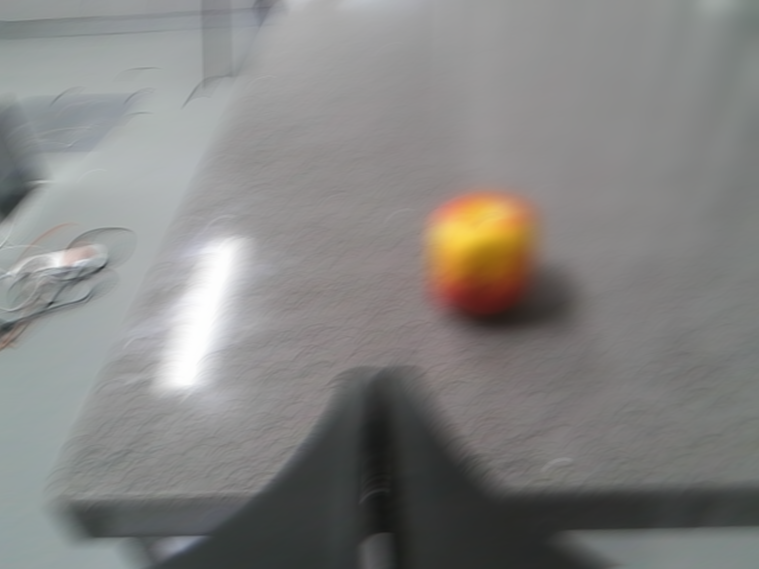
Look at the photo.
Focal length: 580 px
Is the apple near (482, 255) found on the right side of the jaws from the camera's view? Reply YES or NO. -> YES
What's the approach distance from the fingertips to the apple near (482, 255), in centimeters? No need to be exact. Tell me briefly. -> Around 22 cm forward.
